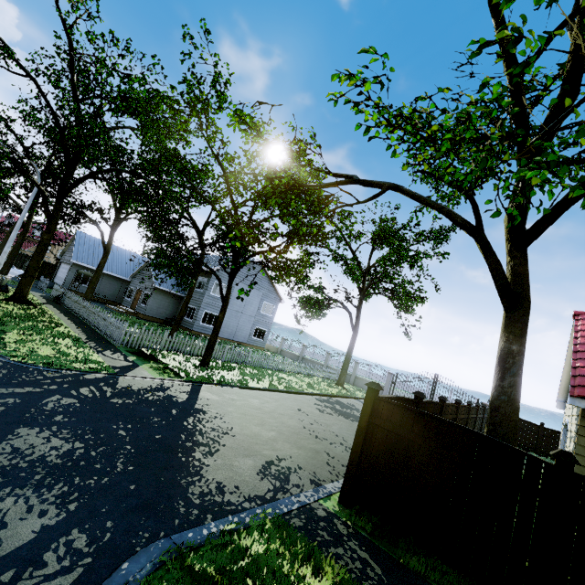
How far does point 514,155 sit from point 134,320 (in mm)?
24825

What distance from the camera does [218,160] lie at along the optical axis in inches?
437

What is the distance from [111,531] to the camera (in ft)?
11.2

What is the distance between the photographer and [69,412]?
589cm

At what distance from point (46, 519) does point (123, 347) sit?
36.5 ft

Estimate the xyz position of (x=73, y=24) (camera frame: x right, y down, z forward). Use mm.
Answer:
(-7707, -9444, 10297)

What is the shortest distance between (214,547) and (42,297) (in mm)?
24988

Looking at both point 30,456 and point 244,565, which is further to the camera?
point 30,456

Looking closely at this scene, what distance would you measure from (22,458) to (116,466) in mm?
1222

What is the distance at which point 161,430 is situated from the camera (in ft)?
21.0

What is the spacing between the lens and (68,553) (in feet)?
9.79

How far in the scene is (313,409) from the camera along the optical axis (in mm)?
13078

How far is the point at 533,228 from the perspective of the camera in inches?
296

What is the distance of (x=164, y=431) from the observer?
6.37m

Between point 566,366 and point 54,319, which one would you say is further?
point 54,319

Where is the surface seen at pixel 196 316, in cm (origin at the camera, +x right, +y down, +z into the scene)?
(-907, 228, 2750)

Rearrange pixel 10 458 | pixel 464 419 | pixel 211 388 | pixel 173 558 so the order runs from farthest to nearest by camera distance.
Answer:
1. pixel 464 419
2. pixel 211 388
3. pixel 10 458
4. pixel 173 558

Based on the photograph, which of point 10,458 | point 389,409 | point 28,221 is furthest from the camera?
point 28,221

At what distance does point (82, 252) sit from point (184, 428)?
104 ft

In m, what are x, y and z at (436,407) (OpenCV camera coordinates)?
(4.70, 3.74, 9.55)

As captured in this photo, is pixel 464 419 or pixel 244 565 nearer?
pixel 244 565

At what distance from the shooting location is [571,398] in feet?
26.1

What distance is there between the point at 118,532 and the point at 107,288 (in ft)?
113
